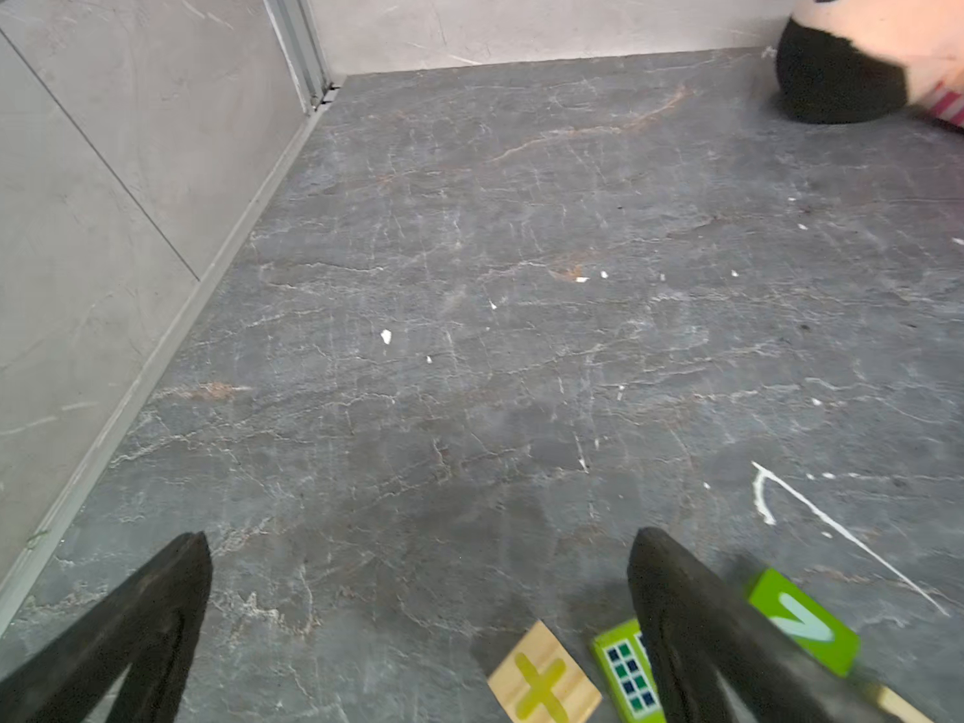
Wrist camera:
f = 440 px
1. What is the projected distance from the fingertips to the green cube located at (776, 597) along the approach direction? Use millimeters. Answer in a sentence.
Along where the gripper points, the separation between its tips and the green cube located at (776, 597) is 37 mm.
2. Relative to the gripper, how far over to the left or right is the block located at (543, 688)? Use millimeters. Answer in a sentence.
The left/right displacement of the block located at (543, 688) relative to the tool tip is 45 mm to the right.
3. what sideways move puts the gripper in line with the green cube located at (776, 597)? Use millimeters. Answer in a sentence.
In the left-right direction, the green cube located at (776, 597) is displaced from the claw by 131 mm to the right.
4. If the end effector travels 45 mm straight along where it's pointed, does it stop short of the block located at (543, 688)?
Nope.
5. In the wrist camera, up or down from the end effector centerline, how far is the block located at (543, 688)? Use millimeters. Answer in a sentence.
The vertical component of the block located at (543, 688)'s offset from the gripper axis, in the wrist image, is 96 mm down.
